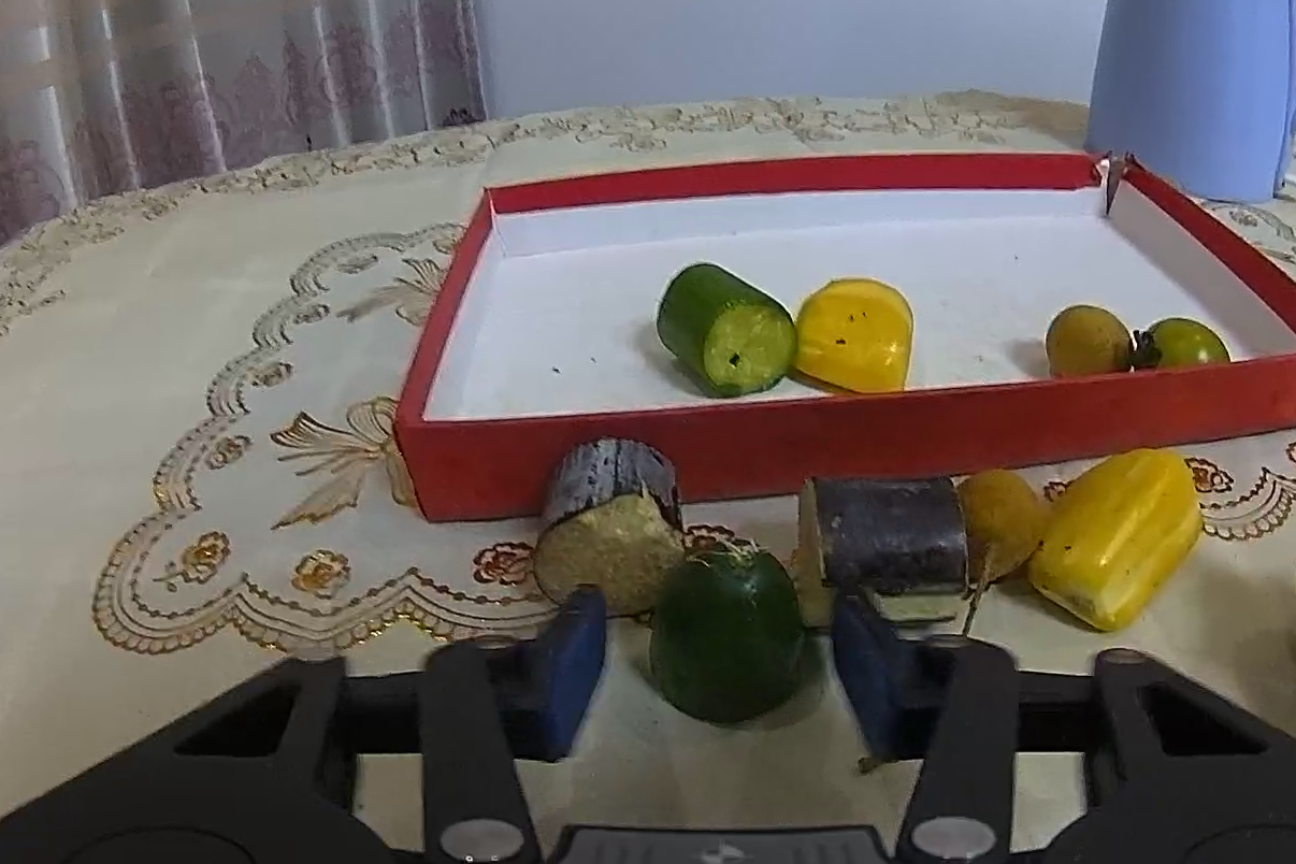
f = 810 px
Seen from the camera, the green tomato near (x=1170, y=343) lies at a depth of 22.8 cm.
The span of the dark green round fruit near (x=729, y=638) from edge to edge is 3.1 cm.
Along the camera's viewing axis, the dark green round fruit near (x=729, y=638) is 15.0 cm out.
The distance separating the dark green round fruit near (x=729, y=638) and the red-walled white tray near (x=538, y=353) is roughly 16.7 cm.
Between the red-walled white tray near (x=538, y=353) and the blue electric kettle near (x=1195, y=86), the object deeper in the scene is the blue electric kettle.
